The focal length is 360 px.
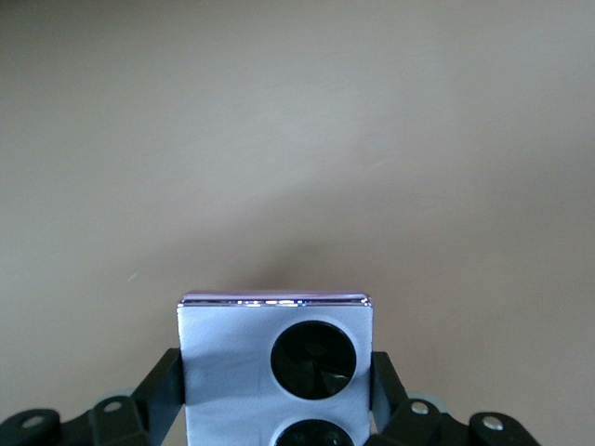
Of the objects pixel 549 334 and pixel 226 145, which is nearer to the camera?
pixel 226 145

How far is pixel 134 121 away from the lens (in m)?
0.344

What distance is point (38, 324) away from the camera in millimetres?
366

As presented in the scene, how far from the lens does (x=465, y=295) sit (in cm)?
39.5

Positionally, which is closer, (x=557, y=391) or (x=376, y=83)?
(x=376, y=83)

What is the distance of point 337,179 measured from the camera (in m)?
0.367

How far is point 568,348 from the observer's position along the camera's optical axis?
41.3 centimetres

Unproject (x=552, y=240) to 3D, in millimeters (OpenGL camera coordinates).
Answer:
(278, -15, -393)

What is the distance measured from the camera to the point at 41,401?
1.240ft

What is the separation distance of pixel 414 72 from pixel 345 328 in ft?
1.020

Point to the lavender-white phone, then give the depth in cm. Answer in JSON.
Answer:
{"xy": [233, 362], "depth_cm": 13.4}

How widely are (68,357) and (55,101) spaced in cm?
25.7

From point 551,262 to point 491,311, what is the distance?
0.086 m

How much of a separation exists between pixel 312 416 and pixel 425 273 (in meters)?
0.285

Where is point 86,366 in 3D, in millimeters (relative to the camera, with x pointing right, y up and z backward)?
(-225, -147, -376)

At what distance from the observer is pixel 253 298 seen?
0.441 feet

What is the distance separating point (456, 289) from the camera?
0.393m
